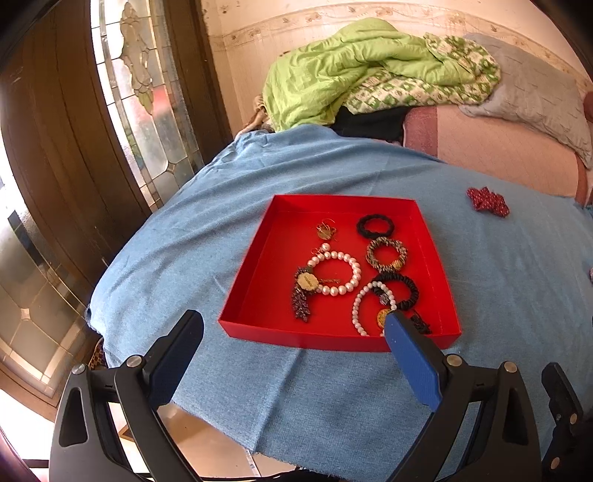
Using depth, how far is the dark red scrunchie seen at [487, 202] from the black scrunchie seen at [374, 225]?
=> Straight line: 25.9 cm.
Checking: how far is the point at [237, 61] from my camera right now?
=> 85.2 cm, roughly.
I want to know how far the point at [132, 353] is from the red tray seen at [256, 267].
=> It's about 21.5 cm.
